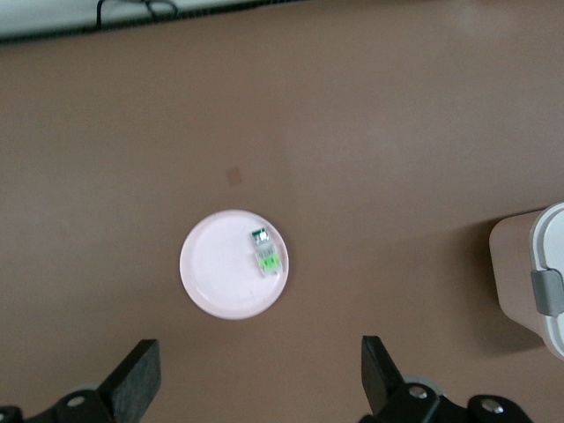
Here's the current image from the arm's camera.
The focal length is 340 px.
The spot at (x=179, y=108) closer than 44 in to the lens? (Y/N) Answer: Y
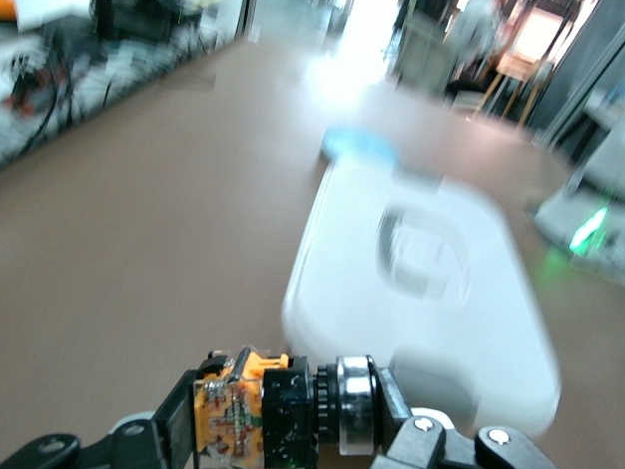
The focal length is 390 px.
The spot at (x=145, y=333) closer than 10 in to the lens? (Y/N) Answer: N
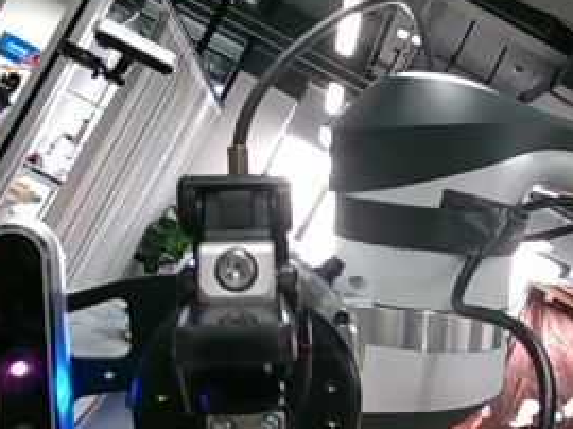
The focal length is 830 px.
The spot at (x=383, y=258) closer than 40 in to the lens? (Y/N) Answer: Y
